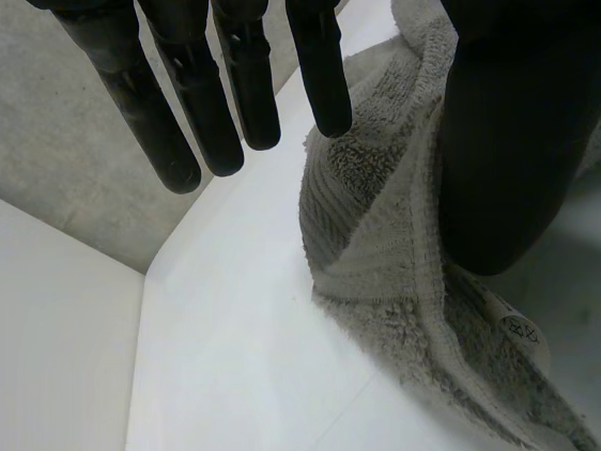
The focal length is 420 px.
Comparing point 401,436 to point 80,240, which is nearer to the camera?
point 401,436

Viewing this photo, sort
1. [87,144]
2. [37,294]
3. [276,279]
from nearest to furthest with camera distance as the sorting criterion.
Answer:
[276,279], [37,294], [87,144]

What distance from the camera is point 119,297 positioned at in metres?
0.575

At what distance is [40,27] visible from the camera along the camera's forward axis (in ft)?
1.804

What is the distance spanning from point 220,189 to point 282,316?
35.2 centimetres

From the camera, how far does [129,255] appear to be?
27.15 inches

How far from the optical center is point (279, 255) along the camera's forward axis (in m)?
0.334

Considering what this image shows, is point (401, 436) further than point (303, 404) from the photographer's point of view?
No

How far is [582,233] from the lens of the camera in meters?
0.140

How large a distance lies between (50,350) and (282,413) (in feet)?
1.002

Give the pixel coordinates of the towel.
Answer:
(387, 240)

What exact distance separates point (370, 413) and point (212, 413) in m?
0.144

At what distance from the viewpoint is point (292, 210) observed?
14.35 inches

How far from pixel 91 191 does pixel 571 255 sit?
25.53 inches

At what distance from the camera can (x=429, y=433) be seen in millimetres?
149

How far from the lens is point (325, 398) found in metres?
0.200

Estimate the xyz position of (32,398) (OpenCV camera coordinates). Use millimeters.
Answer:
(-224, 144, 355)

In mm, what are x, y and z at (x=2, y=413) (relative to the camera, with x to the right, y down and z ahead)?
(-229, 144, 328)
